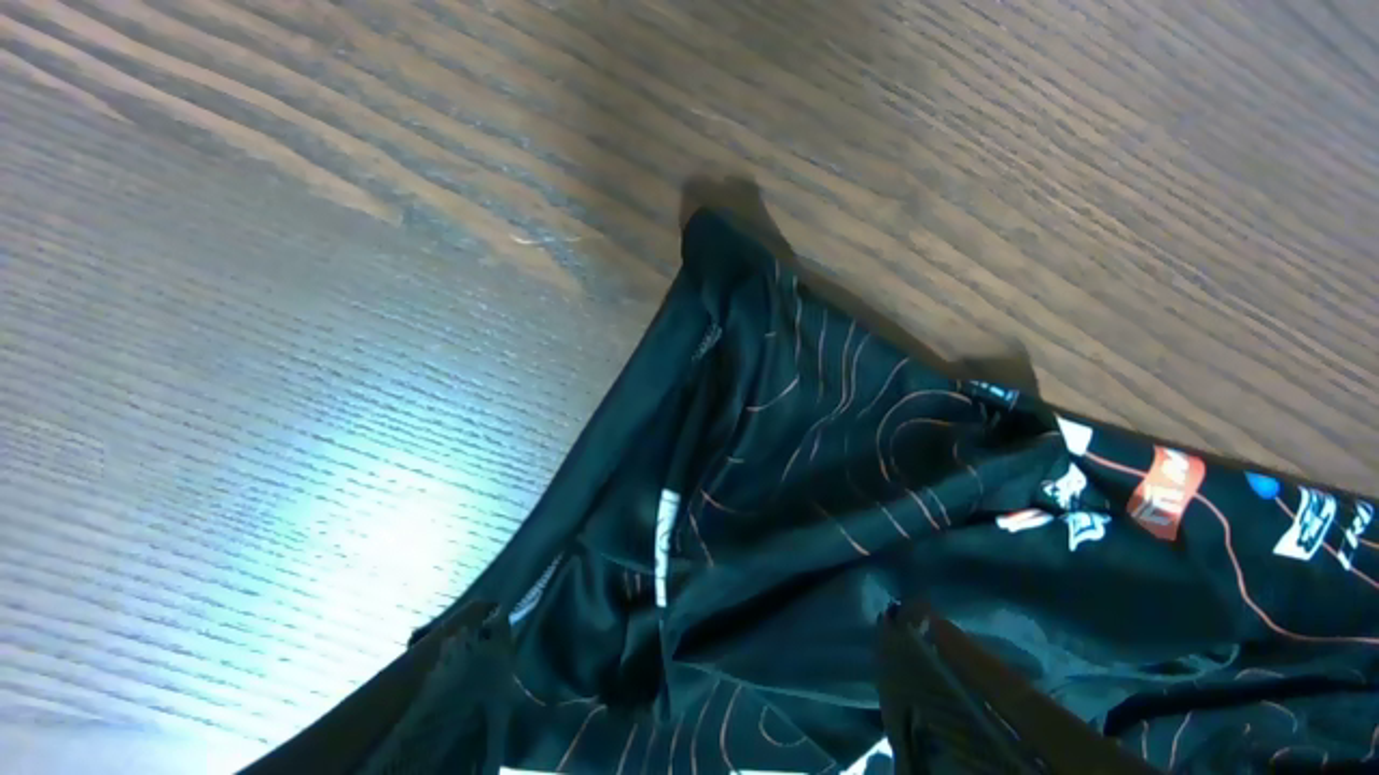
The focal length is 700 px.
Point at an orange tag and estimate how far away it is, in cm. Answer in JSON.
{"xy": [1160, 498], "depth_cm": 28.0}
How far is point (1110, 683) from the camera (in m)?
0.275
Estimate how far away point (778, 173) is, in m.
0.235
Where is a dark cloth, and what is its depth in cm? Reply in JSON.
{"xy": [858, 483], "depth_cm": 24.2}
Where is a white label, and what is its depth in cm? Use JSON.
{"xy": [669, 509], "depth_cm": 23.2}
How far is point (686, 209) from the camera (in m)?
0.231
